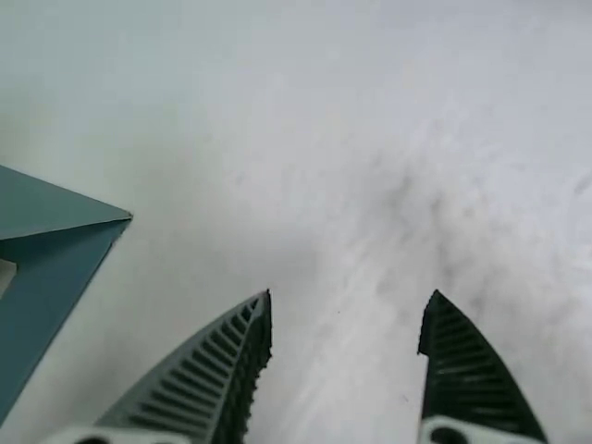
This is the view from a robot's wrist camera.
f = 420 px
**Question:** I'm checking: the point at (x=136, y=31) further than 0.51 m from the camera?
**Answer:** No

